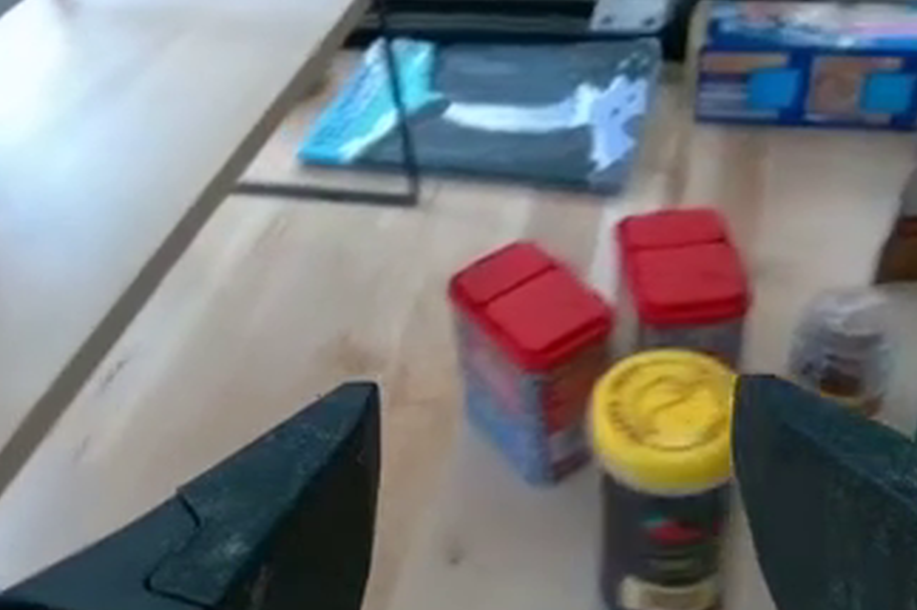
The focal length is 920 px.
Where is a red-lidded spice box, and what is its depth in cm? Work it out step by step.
Pixel: (535, 319)
Edge pixels: (521, 242), (556, 477)
Size in the image = √((556 − 521)² + (477 − 242)²) = 238 px
Real size ≈ 10.1 cm
Depth = focal length × real size / size in the image = 920 × 10.1 / 238 = 39.0 cm
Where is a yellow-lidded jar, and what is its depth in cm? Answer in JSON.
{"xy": [662, 401], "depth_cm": 28.9}
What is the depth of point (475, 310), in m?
0.371
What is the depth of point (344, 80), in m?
0.692
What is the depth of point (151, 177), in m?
0.351
